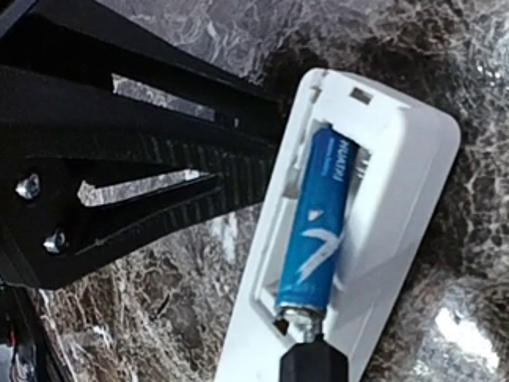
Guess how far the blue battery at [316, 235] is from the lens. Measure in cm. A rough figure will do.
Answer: 11
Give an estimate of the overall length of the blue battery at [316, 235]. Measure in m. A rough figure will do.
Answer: 0.04
